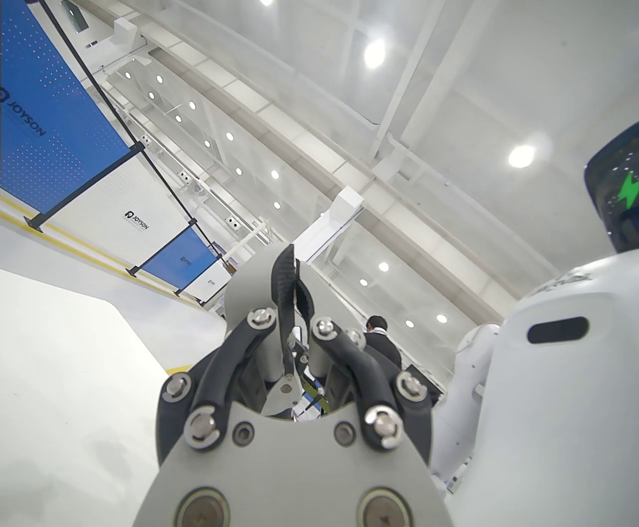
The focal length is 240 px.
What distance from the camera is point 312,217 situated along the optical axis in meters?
6.617

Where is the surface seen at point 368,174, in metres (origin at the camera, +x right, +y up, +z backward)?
(1.533, 2.142, -5.514)

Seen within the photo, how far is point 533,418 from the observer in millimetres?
222

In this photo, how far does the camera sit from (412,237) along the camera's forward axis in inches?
204.89

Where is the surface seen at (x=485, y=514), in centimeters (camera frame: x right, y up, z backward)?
(19.8, -26.7, -22.5)

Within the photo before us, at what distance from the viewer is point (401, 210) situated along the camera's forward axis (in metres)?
5.346

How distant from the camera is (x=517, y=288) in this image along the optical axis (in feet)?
15.928

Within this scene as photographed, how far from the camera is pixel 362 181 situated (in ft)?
17.947

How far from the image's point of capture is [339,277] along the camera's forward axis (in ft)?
23.560

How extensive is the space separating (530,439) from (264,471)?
31.3 cm

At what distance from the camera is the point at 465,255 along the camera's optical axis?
5.099 m

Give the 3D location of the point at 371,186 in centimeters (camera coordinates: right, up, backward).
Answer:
(158.6, 184.4, -546.4)

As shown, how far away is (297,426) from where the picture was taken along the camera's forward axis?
0.066 meters
